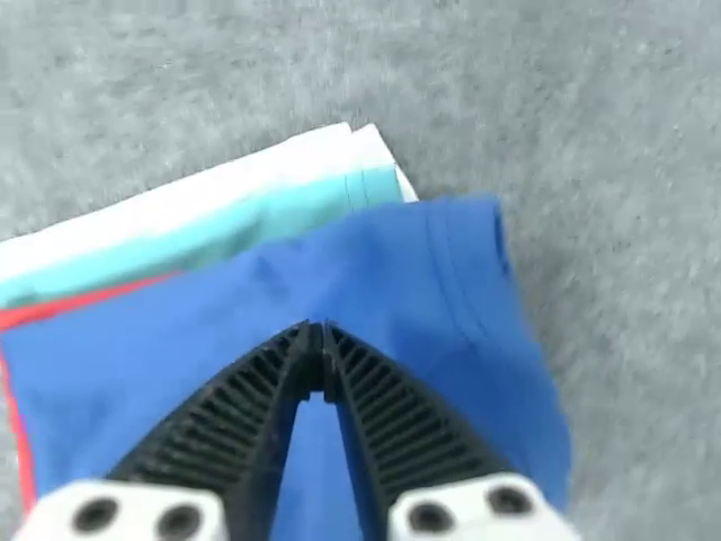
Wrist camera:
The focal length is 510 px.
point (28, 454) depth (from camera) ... 0.192 m.
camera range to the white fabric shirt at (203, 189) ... 0.220 m.
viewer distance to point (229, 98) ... 0.226 m.
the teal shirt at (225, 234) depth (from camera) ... 0.212 m.
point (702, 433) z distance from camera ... 0.242 m.
